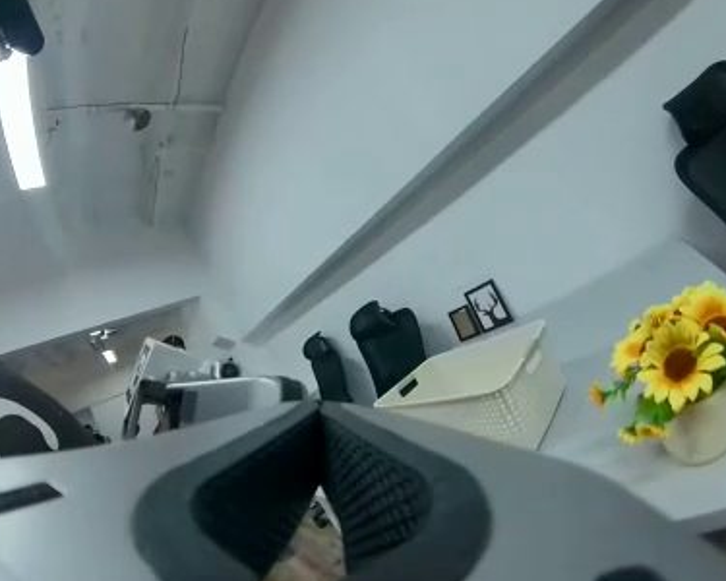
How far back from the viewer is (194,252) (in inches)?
111.39

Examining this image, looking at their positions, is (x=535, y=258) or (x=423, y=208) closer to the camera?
(x=535, y=258)

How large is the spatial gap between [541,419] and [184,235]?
3.364 meters

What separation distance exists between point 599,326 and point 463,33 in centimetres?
103.8

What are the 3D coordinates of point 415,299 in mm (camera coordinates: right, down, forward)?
(263, 46, 1473)

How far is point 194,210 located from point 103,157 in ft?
3.406

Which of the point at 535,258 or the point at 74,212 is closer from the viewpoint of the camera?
the point at 535,258

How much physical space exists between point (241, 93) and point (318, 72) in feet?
2.607

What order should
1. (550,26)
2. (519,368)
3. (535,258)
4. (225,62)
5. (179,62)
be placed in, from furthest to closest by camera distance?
1. (225,62)
2. (179,62)
3. (535,258)
4. (550,26)
5. (519,368)

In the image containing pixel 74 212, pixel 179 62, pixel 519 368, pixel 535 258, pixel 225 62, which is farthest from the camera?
pixel 74 212

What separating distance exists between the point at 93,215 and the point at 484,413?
133.91 inches

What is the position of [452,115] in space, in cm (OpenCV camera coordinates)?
(33.5, -62.7, 94.2)

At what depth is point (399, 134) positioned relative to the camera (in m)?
1.094

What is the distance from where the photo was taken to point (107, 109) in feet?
4.076

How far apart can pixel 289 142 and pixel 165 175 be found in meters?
1.462

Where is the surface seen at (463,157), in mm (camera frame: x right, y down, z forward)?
(420, -533, 1104)

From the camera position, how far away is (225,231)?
2.303 m

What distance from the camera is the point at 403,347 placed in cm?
138.8

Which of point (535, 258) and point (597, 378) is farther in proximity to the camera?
point (535, 258)

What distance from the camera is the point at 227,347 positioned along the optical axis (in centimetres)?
278.8

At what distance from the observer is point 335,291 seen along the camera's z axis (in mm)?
1835

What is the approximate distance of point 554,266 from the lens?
1.021m

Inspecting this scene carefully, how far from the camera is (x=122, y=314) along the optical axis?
85.55 inches
